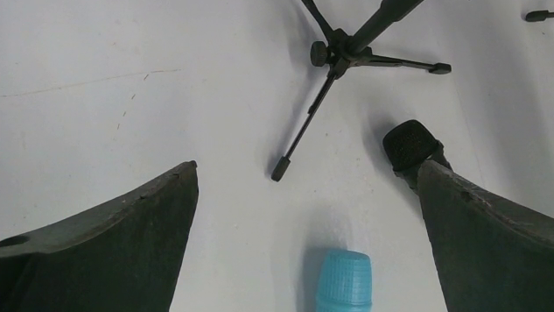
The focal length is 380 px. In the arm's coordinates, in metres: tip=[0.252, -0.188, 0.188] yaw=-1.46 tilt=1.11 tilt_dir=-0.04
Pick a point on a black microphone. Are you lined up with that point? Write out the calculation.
Black microphone: at (413, 147)
Going straight down, the gripper lands at: (248, 190)
Error right in the picture ≈ 0.135 m
Error up in the picture ≈ 0.036 m
Picture right, in the arm's axes = (cos(yaw), sin(yaw)) = (cos(-1.46), sin(-1.46)) = (0.111, -0.994)
Picture up, in the arm's axes = (-sin(yaw), cos(yaw)) = (0.994, 0.111)
Move = error right × picture right + error up × picture up = 0.135 × (0.111, -0.994) + 0.036 × (0.994, 0.111) = (0.051, -0.130) m
Target = tip + move = (0.252, -0.188) + (0.051, -0.130) = (0.303, -0.318) m
Distance to move = √(0.051² + (-0.130)²) = 0.140 m
Lined up (within 0.02 m)? 0.140 ≥ 0.02, so no
